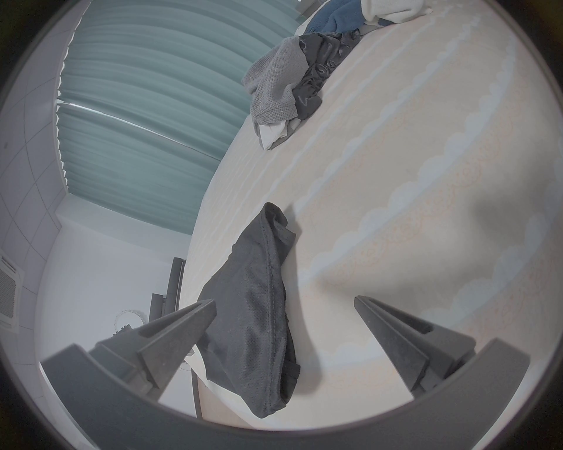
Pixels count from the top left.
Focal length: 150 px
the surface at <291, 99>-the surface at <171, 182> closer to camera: the surface at <291, 99>
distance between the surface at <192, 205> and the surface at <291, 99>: 86.9 inches
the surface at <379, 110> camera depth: 4.6 inches
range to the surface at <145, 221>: 79.4 inches
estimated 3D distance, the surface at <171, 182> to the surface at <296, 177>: 81.4 inches
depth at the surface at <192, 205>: 78.4 inches
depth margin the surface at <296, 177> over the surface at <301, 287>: 2.5 inches
